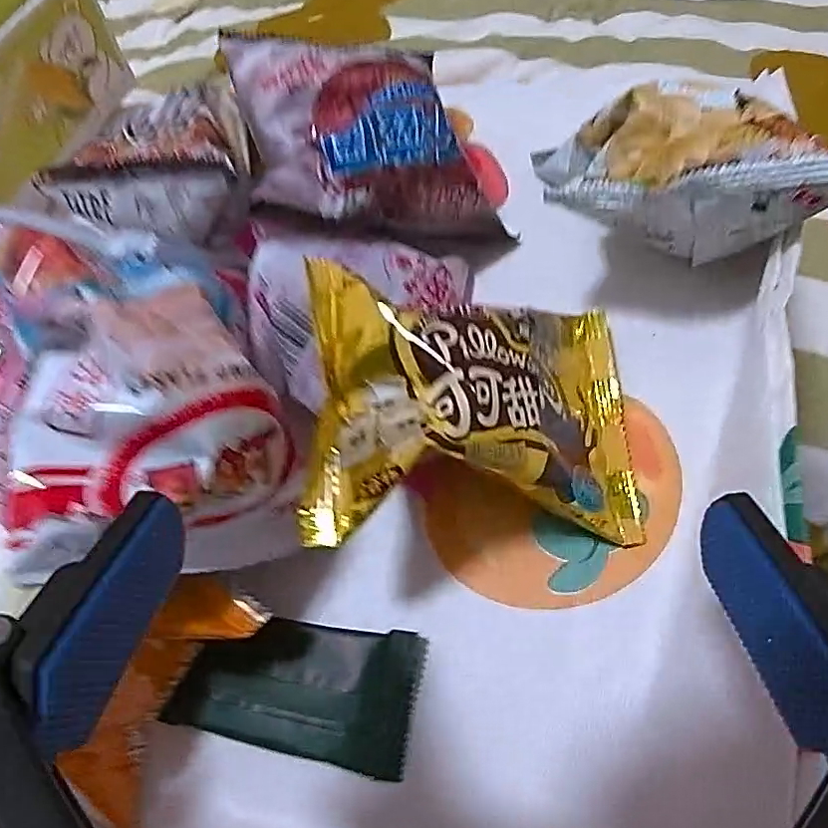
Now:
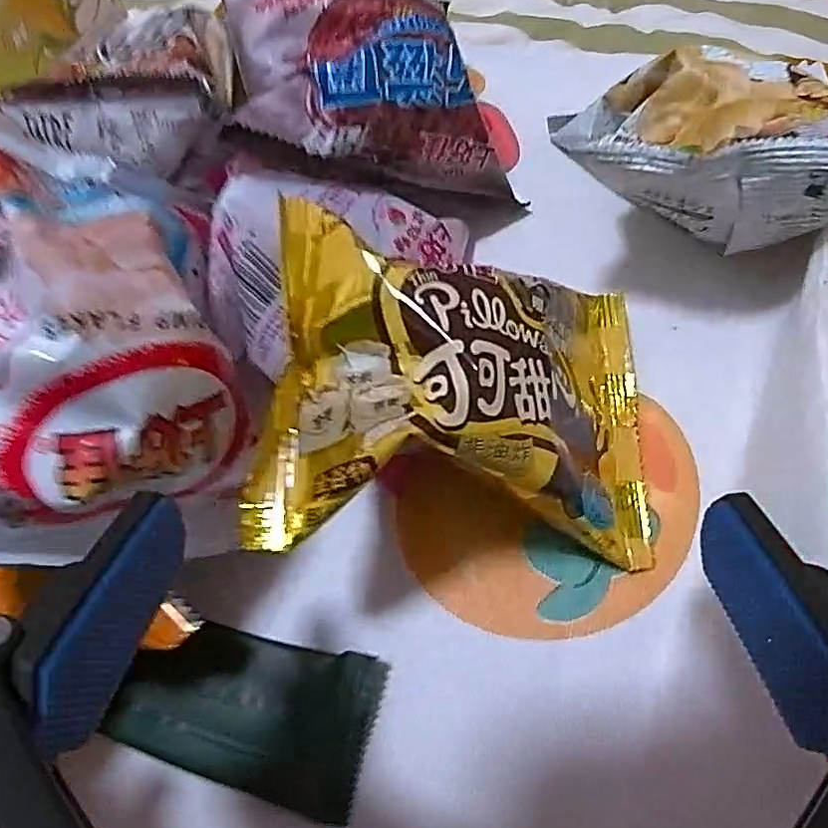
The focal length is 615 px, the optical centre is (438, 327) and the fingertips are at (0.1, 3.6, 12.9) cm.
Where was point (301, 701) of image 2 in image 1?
[356, 676]
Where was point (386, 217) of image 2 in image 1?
[395, 265]
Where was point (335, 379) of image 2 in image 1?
[364, 406]
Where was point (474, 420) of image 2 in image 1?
[476, 430]
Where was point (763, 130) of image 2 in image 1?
[709, 159]
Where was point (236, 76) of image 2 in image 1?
[251, 146]
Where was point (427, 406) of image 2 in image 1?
[438, 422]
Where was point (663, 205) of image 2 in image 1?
[631, 231]
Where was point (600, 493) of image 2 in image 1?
[590, 482]
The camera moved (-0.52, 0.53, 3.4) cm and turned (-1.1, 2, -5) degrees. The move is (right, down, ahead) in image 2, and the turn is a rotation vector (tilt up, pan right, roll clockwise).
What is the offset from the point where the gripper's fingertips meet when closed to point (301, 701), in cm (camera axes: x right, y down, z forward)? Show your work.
Match in image 1: (356, 676)
Lens distortion: too large to triangulate
Estimated depth: about 13.8 cm
Right of the camera: about -3.6 cm
Down from the camera: about 10.0 cm
Offset = (right, down, depth) - fingertips = (-3.6, 10.0, 13.8) - (0.1, 3.6, 12.9) = (-3.7, 6.4, 0.9) cm
Is that point where the fingertips would close? no
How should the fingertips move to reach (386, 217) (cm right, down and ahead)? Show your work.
Match in image 1: (395, 265)
Lens distortion: small
With the camera's turn undone = (395, 265) rotated by (1.1, -2, 5) degrees = (379, 248)
Parallax in y = 248 - 217 = 31 px
Pixels from centre = 248 - 327 = -79 px
Depth = (focal length * move down - pixels from centre * move ahead) / parallax = (615 * 0.53 - (-79) * 3.4) / 31 = (325.95 - (-268.6)) / 31 = 594.55 / 31 = 19.2 cm
Right of the camera = (x - centre x) * depth / focal length = (386 - 438) * 19.2 / 615 = -1.6 cm
Down from the camera = (y - centre y) * depth / focal length = (217 - 327) * 19.2 / 615 = -3.4 cm
Offset = (right, down, depth) - fingertips = (-1.6, -3.4, 19.2) - (0.1, 3.6, 12.9) = (-1.7, -7.0, 6.3) cm
Is that point where the fingertips would close? no
